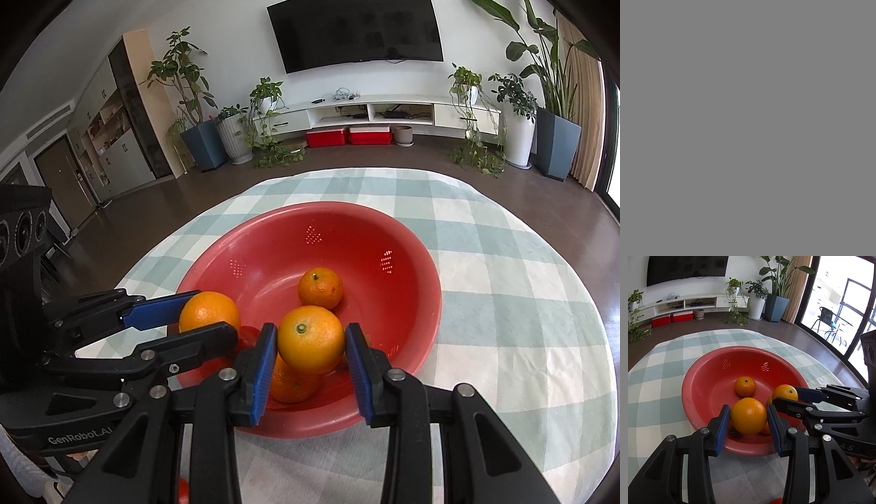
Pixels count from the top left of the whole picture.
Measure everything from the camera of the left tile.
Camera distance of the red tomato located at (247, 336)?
16.2 cm.

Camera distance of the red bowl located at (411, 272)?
14.9 cm.

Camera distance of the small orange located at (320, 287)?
18.4 cm.

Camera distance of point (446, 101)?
127.6 cm.

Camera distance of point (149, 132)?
224.9 cm.

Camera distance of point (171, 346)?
9.1 cm.

